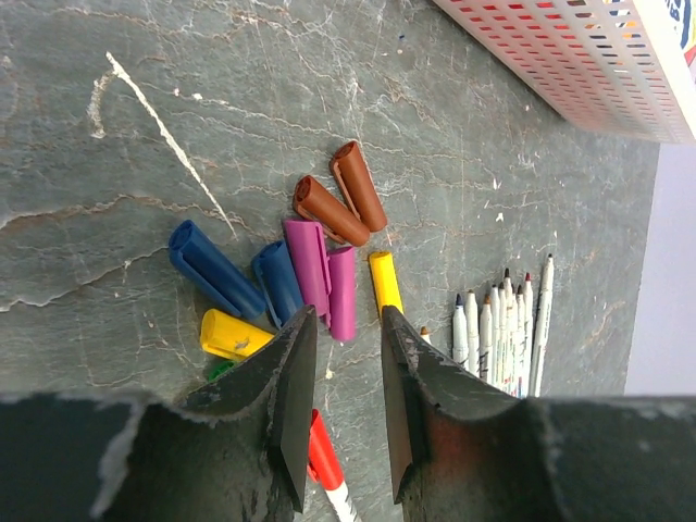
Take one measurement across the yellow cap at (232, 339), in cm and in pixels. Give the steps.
Actual size ≈ 1.5 cm
Edges: (225, 357), (241, 320)
Size in pixels = √((241 − 225)² + (357 − 320)²) = 40 px
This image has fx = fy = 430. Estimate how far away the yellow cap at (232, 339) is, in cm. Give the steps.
Depth = focal length × actual size / size in pixels = 430 × 1.5 / 40 = 16.1 cm
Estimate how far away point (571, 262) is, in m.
0.420
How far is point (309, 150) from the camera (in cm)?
17.7
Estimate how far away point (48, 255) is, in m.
0.116
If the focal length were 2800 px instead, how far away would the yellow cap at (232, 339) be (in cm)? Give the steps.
Depth = focal length × actual size / size in pixels = 2800 × 1.5 / 40 = 105.0 cm
